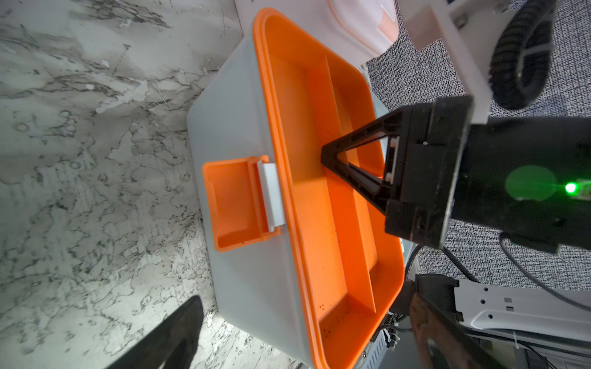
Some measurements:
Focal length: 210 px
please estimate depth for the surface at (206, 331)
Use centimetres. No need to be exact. The surface at (206, 331) sits about 19 centimetres away.
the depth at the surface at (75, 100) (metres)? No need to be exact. About 0.15 metres from the camera.
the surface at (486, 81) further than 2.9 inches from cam Yes
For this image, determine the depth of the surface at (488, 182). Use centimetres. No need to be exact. About 9 centimetres from the camera.
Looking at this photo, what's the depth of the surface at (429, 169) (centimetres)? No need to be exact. That's 9 centimetres.
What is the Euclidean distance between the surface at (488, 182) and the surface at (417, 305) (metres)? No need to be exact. ~0.06 metres
